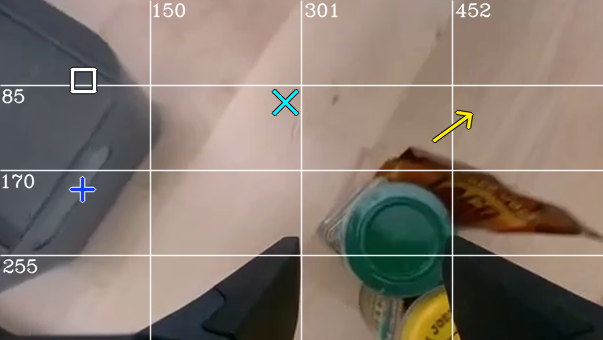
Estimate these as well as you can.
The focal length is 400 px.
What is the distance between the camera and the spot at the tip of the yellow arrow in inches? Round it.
Somewhere near 10 inches.

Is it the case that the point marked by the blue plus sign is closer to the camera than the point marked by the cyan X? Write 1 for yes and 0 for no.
1

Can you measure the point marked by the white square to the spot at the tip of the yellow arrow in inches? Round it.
About 9 inches, straight-line.

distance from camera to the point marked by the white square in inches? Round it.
It's 7 inches away.

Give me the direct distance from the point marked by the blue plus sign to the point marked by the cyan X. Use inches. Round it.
5 inches or so.

